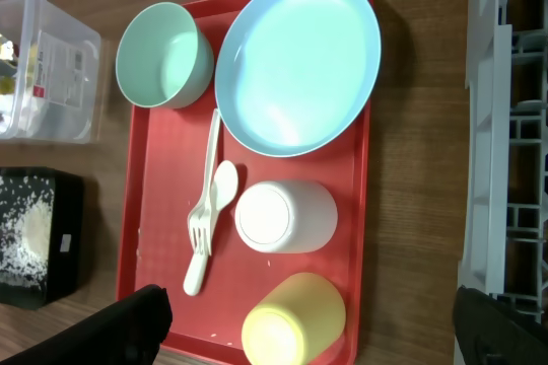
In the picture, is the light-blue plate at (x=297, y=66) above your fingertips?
yes
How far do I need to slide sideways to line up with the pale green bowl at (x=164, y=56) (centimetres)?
left by 18.7 cm
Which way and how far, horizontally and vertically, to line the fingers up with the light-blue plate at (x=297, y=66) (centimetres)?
left by 1.6 cm / up by 3.8 cm
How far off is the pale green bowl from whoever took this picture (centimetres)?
approx. 41.2 cm
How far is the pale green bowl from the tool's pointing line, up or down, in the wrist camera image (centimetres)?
up by 4.4 cm
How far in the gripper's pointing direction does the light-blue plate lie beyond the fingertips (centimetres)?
approx. 29.5 cm
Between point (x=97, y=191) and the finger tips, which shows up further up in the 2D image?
point (x=97, y=191)
